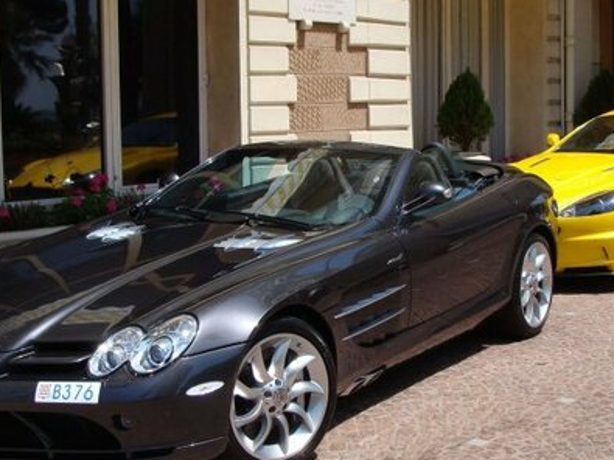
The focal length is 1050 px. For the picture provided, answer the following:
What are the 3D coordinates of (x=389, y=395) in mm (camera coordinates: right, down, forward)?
(438, 878, 5609)

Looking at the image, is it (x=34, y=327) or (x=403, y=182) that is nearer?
(x=34, y=327)

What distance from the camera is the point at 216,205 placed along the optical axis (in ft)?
18.9

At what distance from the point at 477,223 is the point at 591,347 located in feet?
3.98

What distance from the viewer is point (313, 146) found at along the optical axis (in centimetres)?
616

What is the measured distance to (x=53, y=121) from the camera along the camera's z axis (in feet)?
32.3

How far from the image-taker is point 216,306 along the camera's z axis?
4308mm

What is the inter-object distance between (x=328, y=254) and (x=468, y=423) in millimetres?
1097

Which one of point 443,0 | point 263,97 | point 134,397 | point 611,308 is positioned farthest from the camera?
point 443,0

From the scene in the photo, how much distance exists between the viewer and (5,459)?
4.21 metres

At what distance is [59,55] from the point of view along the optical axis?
984 centimetres

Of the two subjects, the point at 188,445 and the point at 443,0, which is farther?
the point at 443,0

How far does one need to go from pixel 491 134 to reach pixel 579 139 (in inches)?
230

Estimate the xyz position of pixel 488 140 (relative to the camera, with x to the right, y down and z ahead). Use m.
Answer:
(2.75, -1.35, 15.82)

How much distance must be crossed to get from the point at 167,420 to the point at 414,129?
36.2 feet

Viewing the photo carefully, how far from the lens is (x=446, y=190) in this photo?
575cm

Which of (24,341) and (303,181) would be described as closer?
(24,341)

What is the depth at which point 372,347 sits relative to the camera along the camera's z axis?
505cm

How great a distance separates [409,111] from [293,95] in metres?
2.21

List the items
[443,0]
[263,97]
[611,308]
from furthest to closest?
[443,0] > [263,97] > [611,308]

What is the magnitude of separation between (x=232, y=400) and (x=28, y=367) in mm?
800

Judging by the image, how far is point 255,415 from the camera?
172 inches

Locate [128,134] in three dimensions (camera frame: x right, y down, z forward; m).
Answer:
(-1.75, -0.94, 10.44)
